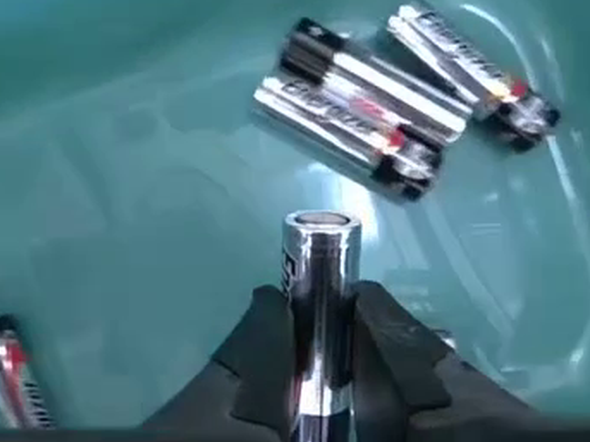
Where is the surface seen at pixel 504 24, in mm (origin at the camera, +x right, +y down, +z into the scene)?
(56, -52, 154)

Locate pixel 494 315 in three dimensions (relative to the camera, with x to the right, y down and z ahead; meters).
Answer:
(0.052, 0.025, 0.152)

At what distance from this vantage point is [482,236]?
6.01 inches

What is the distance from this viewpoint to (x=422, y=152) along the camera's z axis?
145 mm

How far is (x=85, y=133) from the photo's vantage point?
14.7cm

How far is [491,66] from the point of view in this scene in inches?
5.75

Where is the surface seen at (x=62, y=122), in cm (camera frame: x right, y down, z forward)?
(-6.3, -2.7, 14.6)

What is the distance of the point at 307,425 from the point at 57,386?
8.2 centimetres

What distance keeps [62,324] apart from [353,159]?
0.089 meters

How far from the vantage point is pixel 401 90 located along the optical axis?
0.470ft

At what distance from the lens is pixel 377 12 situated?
147 mm

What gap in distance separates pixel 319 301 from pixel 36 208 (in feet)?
0.299

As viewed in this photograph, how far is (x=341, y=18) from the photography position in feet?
0.482

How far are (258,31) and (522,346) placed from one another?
4.25 inches

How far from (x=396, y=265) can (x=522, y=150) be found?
4.4 centimetres

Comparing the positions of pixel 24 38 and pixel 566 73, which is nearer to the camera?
pixel 24 38

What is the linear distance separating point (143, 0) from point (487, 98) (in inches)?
3.46

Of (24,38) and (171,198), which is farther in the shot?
(171,198)

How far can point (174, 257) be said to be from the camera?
14.8 cm

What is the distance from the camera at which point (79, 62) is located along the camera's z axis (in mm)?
139

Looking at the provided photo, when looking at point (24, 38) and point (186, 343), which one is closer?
point (24, 38)
